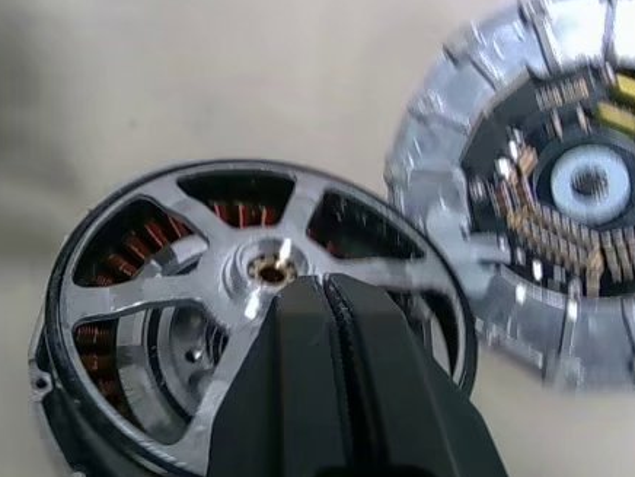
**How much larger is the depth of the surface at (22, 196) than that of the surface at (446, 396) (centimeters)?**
8.0 cm

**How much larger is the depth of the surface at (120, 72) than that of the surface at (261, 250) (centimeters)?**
6.2 cm

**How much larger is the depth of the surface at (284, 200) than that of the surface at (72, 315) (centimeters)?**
2.0 cm

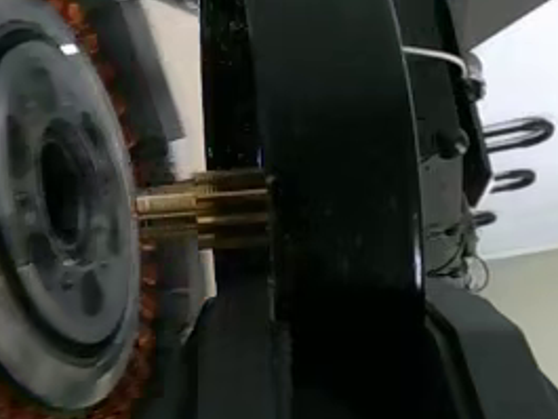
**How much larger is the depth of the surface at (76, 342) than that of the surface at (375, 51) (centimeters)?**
2.6 cm

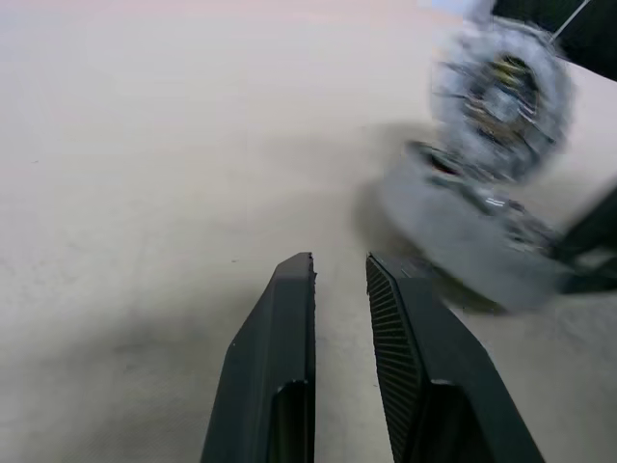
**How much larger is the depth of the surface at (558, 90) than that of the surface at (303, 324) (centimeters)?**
9.8 cm

